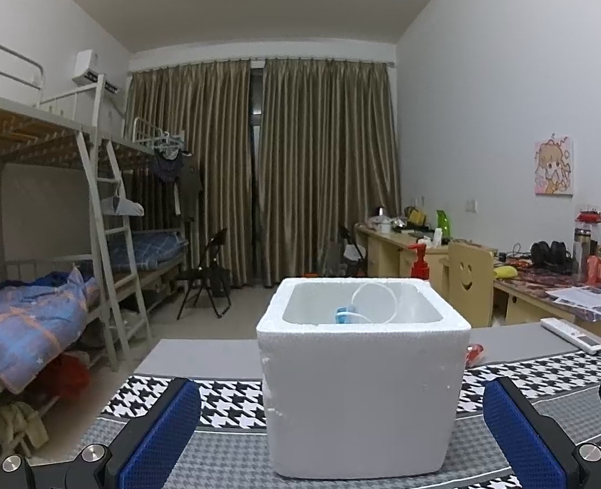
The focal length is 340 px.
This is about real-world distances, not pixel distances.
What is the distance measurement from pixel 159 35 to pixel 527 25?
382.6 cm

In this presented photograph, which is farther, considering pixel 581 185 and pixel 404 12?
pixel 404 12

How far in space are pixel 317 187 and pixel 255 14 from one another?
2.191 meters

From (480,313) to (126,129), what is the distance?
424.2 centimetres

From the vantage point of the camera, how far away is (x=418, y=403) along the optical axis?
250 millimetres

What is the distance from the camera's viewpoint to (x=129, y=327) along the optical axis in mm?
1994

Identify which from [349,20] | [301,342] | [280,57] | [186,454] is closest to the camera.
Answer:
[301,342]

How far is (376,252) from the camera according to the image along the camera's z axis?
2894mm

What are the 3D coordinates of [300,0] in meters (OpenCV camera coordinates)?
(-0.084, -2.552, 2.908)

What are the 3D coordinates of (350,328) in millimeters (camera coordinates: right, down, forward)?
(38, 64, 254)

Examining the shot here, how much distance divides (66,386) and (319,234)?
122.04 inches

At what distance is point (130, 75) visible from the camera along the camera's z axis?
3.669 m

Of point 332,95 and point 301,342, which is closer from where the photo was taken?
point 301,342

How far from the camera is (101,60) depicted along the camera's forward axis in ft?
9.796

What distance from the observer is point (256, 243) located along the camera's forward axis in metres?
4.083

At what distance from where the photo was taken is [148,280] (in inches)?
105.33

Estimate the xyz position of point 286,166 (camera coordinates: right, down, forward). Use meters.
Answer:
(-0.166, -0.888, 3.866)

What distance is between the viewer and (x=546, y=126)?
4.561ft

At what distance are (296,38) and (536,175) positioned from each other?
338.8 centimetres

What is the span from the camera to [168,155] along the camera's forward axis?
289.8 centimetres

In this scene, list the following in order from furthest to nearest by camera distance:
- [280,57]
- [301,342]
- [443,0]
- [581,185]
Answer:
[280,57], [443,0], [581,185], [301,342]

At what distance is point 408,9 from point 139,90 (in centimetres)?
326.7

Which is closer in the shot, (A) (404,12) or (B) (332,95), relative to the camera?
(A) (404,12)
